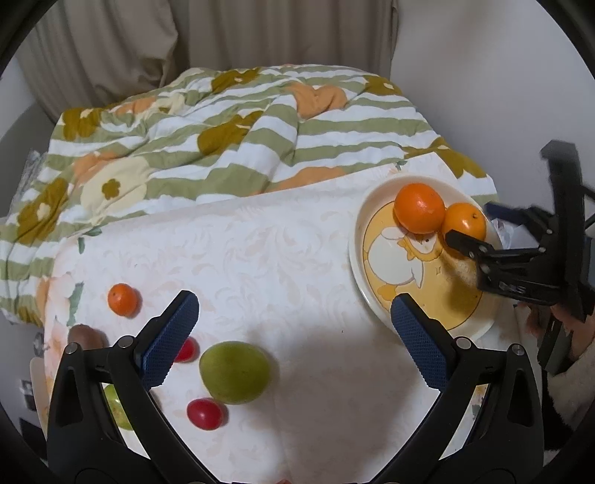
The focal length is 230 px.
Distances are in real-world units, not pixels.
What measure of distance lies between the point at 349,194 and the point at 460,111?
0.778 meters

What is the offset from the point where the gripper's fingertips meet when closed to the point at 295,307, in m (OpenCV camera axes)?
(0.000, 0.039, 0.073)

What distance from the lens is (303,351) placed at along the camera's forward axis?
182 mm

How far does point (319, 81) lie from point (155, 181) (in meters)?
0.735

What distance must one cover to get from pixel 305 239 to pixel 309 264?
2.8cm

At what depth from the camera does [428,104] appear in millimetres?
802

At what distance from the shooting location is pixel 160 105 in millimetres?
717

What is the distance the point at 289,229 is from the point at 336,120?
1.854ft

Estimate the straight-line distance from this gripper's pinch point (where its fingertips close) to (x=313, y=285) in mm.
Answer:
89

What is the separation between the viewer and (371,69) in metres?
1.082

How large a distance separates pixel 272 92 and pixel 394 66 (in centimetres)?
74.1

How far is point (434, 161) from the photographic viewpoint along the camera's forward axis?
11.60 inches

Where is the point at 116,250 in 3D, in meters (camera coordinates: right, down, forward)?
(-0.238, 0.030, 0.233)

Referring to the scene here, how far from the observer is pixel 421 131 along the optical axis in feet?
2.051

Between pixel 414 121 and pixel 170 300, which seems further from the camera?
pixel 414 121

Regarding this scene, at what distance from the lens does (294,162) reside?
1.865ft

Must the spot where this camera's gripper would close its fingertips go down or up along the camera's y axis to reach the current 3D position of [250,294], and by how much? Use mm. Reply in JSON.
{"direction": "down", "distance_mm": 29}

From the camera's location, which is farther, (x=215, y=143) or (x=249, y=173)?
(x=215, y=143)

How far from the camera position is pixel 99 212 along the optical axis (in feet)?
1.612

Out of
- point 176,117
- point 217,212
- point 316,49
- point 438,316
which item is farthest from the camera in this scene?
point 316,49

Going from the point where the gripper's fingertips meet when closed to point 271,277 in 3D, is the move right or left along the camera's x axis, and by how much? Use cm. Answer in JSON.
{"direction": "left", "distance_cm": 2.4}

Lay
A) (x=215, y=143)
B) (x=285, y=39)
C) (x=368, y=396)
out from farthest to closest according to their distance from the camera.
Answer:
(x=285, y=39)
(x=215, y=143)
(x=368, y=396)

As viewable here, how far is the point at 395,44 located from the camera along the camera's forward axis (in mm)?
837

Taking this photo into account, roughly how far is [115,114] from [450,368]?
1.096 metres

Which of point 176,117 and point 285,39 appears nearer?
point 176,117

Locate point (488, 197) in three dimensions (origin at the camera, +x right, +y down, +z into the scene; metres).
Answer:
(0.456, -0.072, 0.397)

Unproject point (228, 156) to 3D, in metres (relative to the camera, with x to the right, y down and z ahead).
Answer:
(-0.152, -0.159, 0.483)
